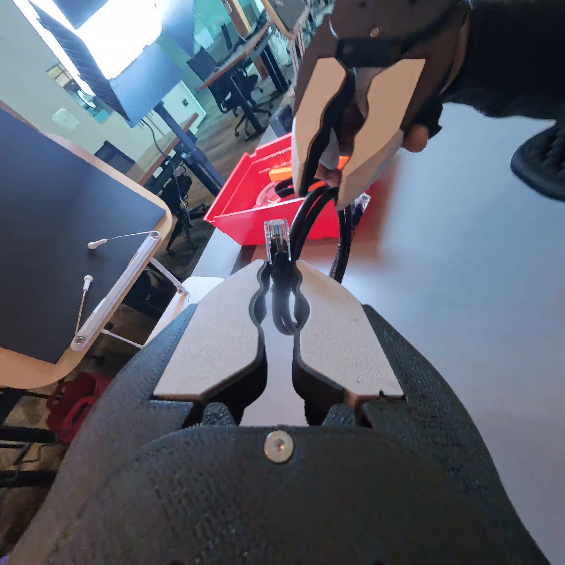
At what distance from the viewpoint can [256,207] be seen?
562 millimetres

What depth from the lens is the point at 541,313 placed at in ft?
0.74

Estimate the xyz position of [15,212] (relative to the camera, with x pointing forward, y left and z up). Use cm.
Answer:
(33.4, 37.2, 9.7)

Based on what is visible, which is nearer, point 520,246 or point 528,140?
point 520,246

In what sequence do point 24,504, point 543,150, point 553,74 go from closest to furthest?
point 553,74
point 543,150
point 24,504

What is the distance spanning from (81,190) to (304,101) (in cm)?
39.7

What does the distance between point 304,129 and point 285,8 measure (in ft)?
3.29

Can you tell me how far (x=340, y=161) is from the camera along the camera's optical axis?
1.282ft

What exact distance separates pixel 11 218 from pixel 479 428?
0.59 m

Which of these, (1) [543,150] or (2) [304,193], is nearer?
(2) [304,193]

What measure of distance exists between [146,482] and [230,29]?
247.23 inches

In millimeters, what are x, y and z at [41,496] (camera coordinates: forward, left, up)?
(1562, 1557, -1376)

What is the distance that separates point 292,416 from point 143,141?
5.69 meters

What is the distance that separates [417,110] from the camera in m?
0.14

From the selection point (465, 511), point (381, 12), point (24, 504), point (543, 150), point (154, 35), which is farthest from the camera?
point (24, 504)

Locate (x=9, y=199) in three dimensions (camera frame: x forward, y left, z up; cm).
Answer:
(33.4, 38.1, 11.6)

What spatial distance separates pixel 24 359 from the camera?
312 mm

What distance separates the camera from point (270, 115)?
10.759ft

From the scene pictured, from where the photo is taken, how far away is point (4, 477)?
1.26m

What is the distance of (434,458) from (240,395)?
4.8cm

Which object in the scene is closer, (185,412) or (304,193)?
(185,412)

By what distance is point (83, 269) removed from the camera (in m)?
0.36

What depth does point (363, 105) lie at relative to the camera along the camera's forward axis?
0.601 ft
